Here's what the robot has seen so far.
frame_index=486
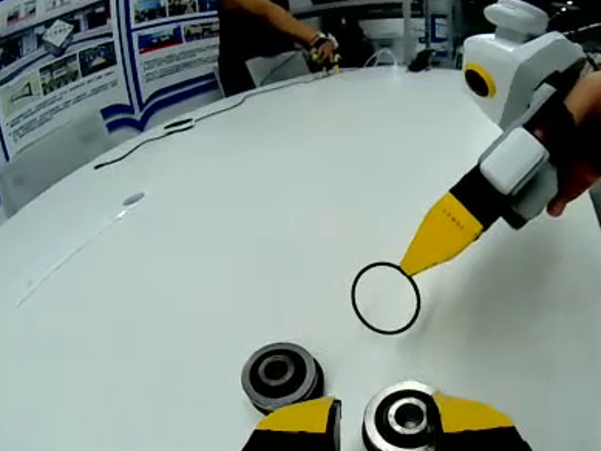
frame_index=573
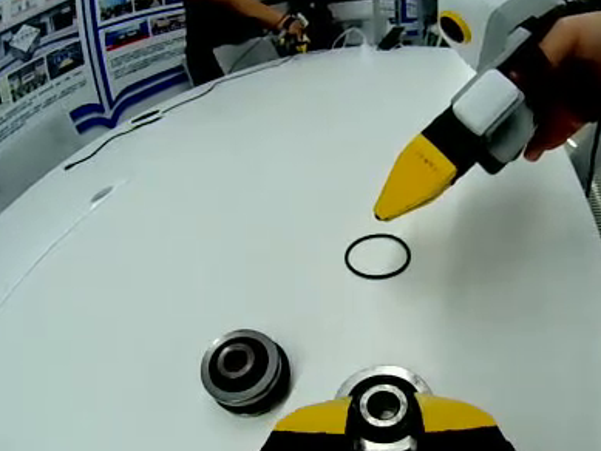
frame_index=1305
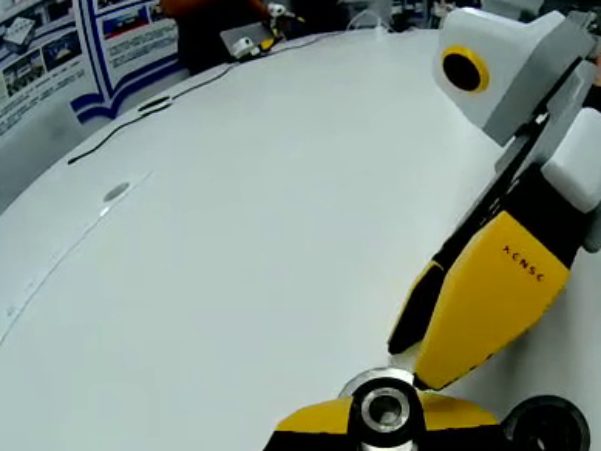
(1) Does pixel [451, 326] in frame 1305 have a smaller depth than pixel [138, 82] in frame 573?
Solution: yep
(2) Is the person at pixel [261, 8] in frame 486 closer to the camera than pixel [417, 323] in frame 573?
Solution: nope
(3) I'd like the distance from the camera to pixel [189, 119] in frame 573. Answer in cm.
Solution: 68.6 centimeters
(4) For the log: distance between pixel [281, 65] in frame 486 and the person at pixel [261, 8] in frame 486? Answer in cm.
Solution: 36.4 centimeters
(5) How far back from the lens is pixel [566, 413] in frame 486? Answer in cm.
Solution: 10.8 centimeters
